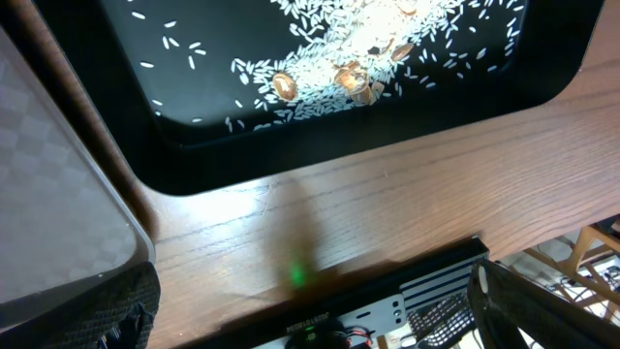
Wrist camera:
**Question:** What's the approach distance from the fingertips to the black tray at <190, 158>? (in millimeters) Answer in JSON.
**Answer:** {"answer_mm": 115}

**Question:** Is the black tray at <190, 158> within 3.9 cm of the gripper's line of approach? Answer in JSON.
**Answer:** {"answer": false}

